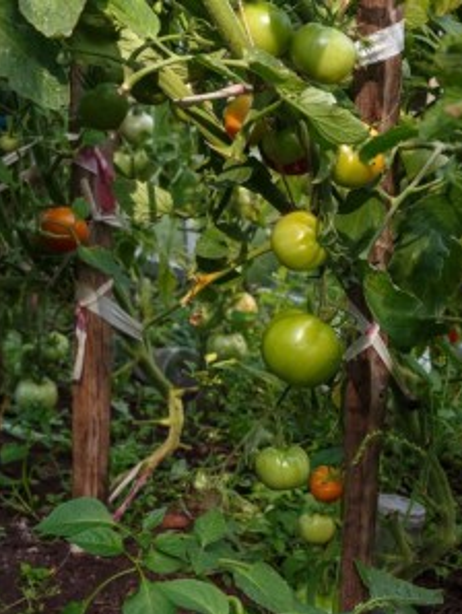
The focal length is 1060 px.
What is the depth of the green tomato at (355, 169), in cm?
115.3
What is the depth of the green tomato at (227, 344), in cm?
234.6
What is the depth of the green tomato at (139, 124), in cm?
232.4
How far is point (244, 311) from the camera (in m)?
2.565
